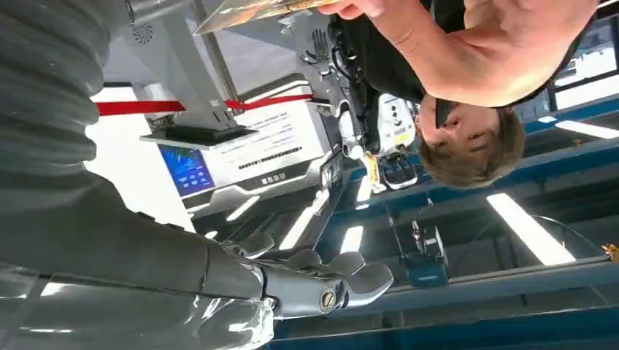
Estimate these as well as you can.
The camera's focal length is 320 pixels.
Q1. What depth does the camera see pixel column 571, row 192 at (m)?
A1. about 3.21 m

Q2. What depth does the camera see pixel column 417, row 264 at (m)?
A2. about 2.11 m

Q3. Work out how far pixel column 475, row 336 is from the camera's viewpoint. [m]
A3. about 1.94 m

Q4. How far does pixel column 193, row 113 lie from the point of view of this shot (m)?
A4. about 1.29 m

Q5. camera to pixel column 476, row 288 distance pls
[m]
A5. about 2.09 m

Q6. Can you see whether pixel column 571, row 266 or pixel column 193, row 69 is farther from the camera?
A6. pixel column 571, row 266

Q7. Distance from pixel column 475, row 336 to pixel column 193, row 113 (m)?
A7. about 2.06 m

